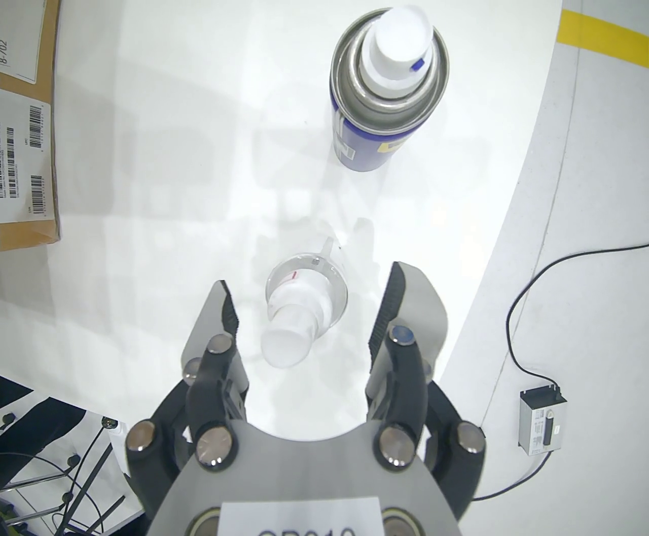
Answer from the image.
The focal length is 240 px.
the point at x=98, y=339 z-depth	252 mm
the point at x=537, y=192 camera distance	707 mm
the point at x=453, y=100 depth value	171 mm
foreground pick, the point at x=186, y=97 vs the point at x=422, y=378	The point at x=422, y=378
